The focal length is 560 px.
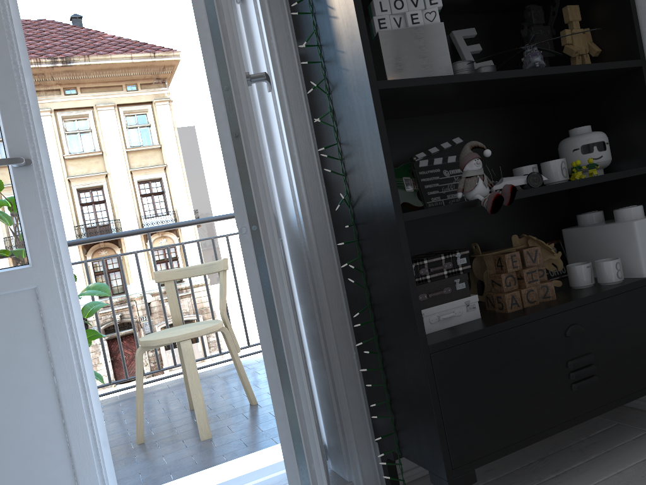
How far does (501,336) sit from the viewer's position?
134 centimetres

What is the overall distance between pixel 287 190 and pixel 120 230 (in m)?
22.0

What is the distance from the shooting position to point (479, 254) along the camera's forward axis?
1628 mm

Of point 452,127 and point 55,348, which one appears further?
point 452,127

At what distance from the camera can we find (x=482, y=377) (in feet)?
4.31

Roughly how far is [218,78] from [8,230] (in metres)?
0.74

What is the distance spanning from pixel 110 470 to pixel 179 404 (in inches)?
57.9

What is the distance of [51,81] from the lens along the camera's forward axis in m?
21.7

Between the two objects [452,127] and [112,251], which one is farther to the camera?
[112,251]

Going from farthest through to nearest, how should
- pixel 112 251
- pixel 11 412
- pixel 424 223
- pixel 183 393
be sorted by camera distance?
pixel 112 251
pixel 183 393
pixel 424 223
pixel 11 412

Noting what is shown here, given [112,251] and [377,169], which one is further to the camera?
[112,251]

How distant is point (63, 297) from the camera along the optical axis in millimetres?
1453

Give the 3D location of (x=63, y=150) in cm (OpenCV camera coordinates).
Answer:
(-1018, -378, 2194)

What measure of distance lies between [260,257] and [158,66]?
79.6 feet

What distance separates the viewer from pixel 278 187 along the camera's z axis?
1653 mm

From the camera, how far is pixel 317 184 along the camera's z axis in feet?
5.16

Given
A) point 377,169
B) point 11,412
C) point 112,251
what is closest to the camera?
point 377,169

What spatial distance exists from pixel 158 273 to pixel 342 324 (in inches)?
57.8

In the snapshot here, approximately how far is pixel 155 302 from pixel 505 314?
2274 centimetres

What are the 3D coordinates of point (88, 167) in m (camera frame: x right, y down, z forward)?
(-9.33, -3.16, 22.26)

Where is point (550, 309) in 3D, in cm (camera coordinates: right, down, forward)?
(57, 16, 141)

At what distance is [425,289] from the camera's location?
139 centimetres

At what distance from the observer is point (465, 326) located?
54.5 inches
